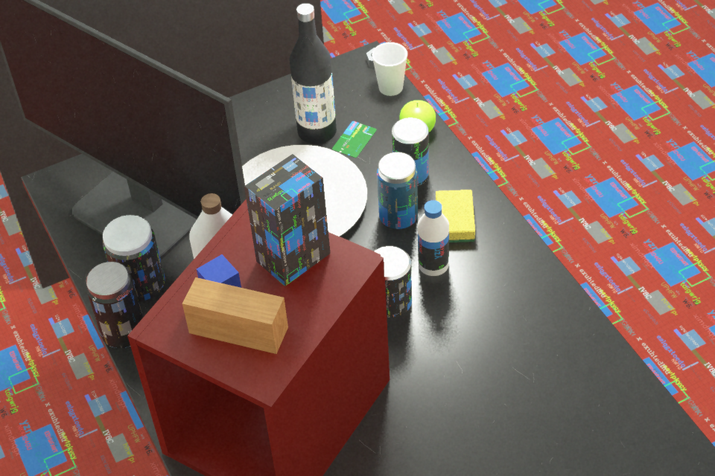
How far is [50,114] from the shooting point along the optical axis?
8.022 ft

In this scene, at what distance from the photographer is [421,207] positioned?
2.45 metres

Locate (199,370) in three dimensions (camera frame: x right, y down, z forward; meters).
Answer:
(-0.218, 0.184, 1.850)

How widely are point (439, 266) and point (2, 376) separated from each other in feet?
4.05

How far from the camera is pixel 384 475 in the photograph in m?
2.09

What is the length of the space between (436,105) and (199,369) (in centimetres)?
185.9

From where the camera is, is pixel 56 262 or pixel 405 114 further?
pixel 56 262

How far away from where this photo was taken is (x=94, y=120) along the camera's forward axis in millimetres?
2348

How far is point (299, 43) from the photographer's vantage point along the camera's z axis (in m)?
2.42

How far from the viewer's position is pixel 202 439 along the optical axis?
213.0 cm

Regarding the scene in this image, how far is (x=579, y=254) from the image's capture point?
3.22 metres

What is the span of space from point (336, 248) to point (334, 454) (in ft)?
1.14

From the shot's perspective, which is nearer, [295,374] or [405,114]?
[295,374]

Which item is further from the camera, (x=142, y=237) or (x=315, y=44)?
(x=315, y=44)

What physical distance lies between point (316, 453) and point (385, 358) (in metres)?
0.21

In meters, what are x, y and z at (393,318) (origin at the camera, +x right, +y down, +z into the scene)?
(0.062, 0.138, 2.289)

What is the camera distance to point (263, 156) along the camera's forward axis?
99.66 inches
